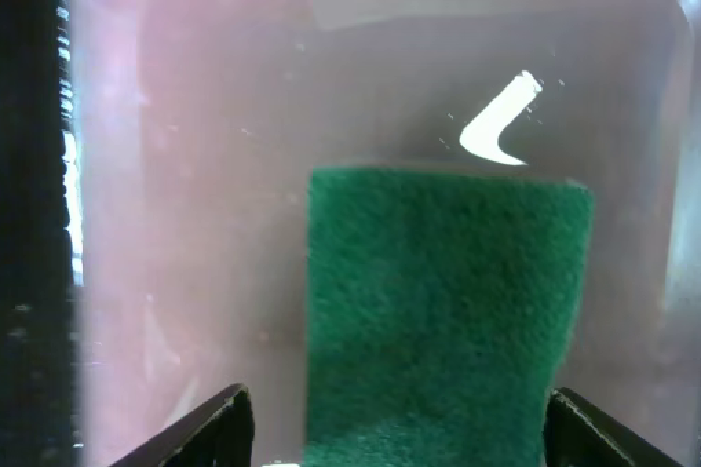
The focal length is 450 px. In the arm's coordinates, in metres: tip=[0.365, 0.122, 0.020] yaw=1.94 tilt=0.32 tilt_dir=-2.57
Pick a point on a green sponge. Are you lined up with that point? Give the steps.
Green sponge: pixel (448, 252)
Going straight down, the gripper lands at: (402, 367)
Error right in the picture ≈ 0.010 m
Error up in the picture ≈ 0.035 m
Picture right, in the arm's axes = (cos(yaw), sin(yaw)) = (cos(1.94), sin(1.94)) = (-0.361, 0.933)
Picture up, in the arm's axes = (-sin(yaw), cos(yaw)) = (-0.933, -0.361)
Move = error right × picture right + error up × picture up = 0.010 × (-0.361, 0.933) + 0.035 × (-0.933, -0.361) = (-0.036, -0.003) m
New position = tip + move = (0.365, 0.122) + (-0.036, -0.003) = (0.329, 0.119) m
Length of the move = √((-0.036)² + (-0.003)²) = 0.036 m
Lined up (within 0.02 m)? 0.036 ≥ 0.02, so no
